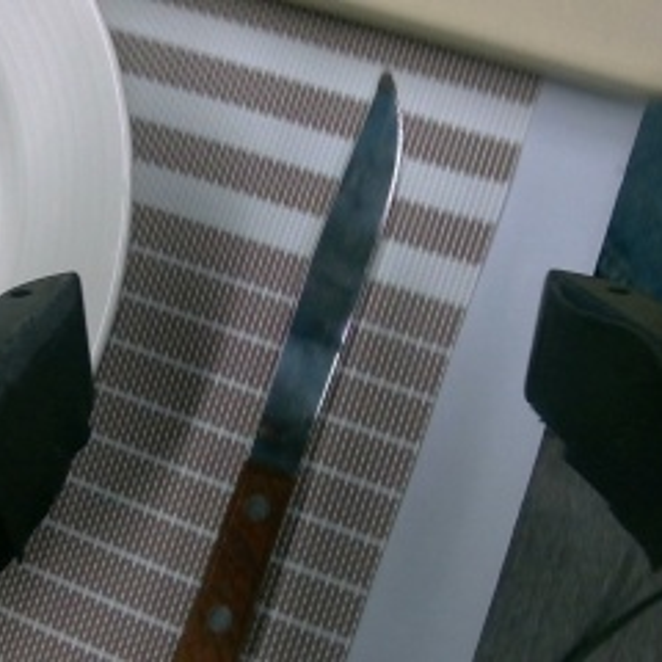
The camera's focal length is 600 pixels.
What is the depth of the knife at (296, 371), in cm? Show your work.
Real size ~ 1.4 cm
Opposite edges: (277, 365), (329, 383)
Apparent size = sqrt((329 - 277)**2 + (383 - 365)**2) = 55 px
Depth = focal length * real size / apparent size = 600 * 1.4 / 55 = 15.3 cm
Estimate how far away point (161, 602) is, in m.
0.153
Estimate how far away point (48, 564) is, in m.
0.157
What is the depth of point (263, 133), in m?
0.163
